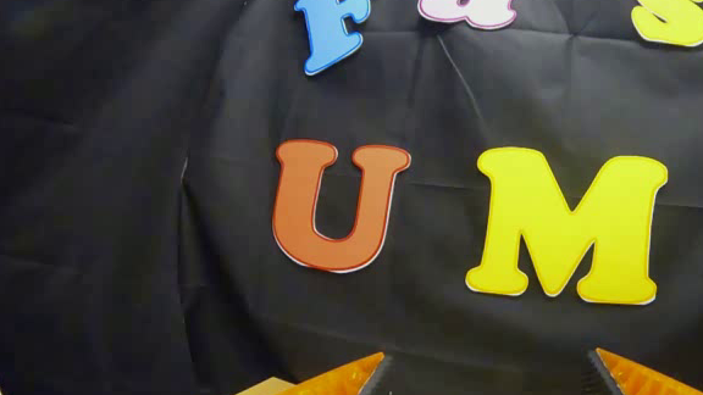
What is the depth value of the black cloth wall at [503, 284], in meters? No need to be exact. Return JSON.
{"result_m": 0.58}
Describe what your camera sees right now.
Colorful letter cutouts lie against a creased black sheet, with an orange U and a yellow M fully in view. Parts of a blue, a pinkish-white and a yellow cutout show along the top edge. The orange tips of your gripper poke in at the bottom.
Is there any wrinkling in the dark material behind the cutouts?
Yes, it has creases.
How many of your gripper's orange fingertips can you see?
Two orange fingertips are visible.
